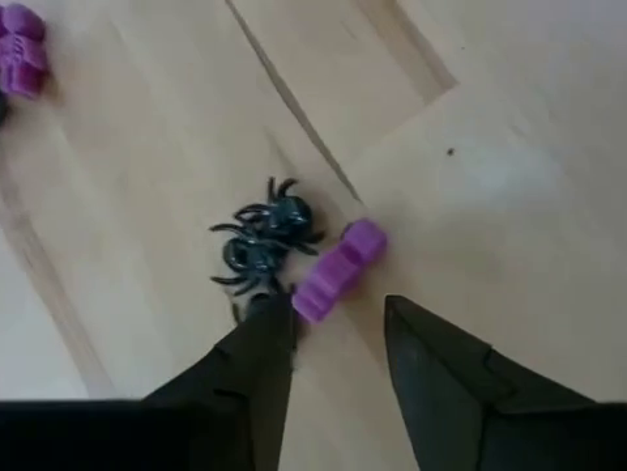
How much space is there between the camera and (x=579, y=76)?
0.389 feet

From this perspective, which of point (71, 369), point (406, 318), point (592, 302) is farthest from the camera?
point (71, 369)

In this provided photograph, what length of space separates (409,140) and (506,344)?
66 millimetres

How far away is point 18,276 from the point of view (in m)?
0.17

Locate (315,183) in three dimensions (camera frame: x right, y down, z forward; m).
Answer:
(0.000, -0.017, 0.139)

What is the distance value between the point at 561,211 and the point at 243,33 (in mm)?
117

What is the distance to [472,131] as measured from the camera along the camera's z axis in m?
0.13

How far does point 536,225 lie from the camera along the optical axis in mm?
120

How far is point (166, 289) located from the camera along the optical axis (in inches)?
6.04

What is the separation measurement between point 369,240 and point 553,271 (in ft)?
0.17

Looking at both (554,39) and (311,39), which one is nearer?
(554,39)

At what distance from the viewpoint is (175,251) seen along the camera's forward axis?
153 mm

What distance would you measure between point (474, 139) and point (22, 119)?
0.18 meters

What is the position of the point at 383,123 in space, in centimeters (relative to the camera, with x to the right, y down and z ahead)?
(2.2, -3.5, 13.3)

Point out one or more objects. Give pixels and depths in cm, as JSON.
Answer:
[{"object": "small purple plastic trinket", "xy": [338, 267], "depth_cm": 12.5}, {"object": "black plastic spider", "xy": [260, 245], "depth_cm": 13.8}]

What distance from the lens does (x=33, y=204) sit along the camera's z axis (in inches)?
6.83

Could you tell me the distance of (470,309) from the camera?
0.12m
